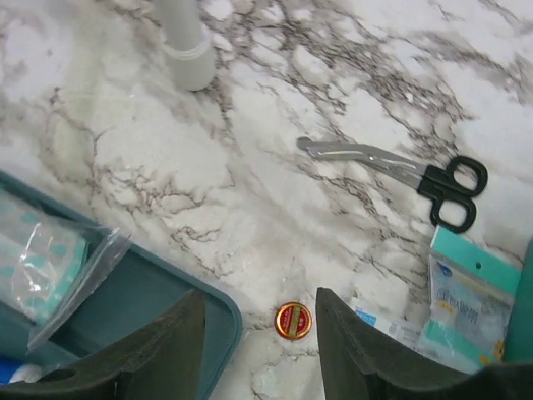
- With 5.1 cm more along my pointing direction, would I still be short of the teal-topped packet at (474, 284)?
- Yes.
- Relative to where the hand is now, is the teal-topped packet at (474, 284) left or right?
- The teal-topped packet at (474, 284) is positioned to the gripper's right.
